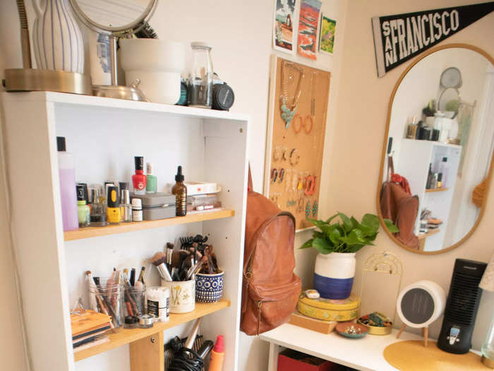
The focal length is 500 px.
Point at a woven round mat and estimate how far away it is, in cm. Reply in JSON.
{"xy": [429, 358], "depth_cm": 155.5}
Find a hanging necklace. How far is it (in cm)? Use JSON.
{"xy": [284, 94], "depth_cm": 165.6}
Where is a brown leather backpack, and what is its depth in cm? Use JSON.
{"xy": [268, 266], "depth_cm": 137.5}
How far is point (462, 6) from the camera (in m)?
1.65
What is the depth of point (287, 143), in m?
1.71
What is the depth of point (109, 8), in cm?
112.7
